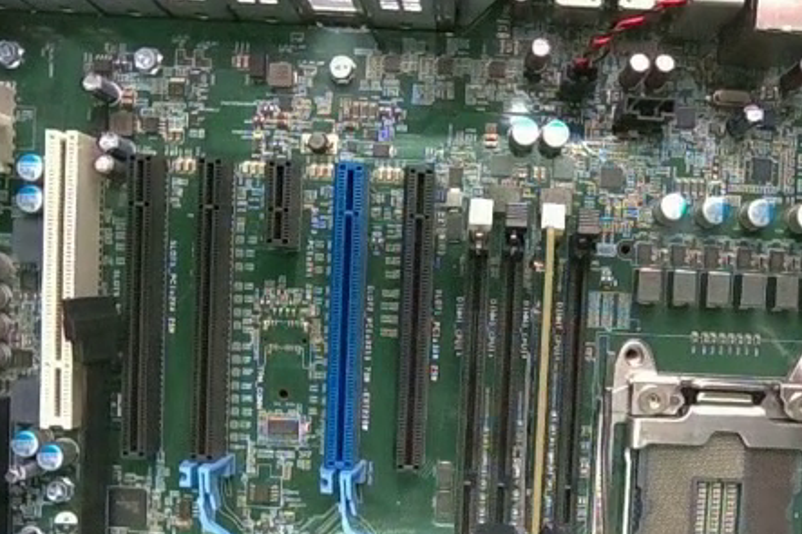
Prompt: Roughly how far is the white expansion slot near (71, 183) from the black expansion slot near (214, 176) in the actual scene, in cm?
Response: 4 centimeters

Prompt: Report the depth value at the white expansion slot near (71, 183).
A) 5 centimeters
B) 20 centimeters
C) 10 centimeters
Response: B

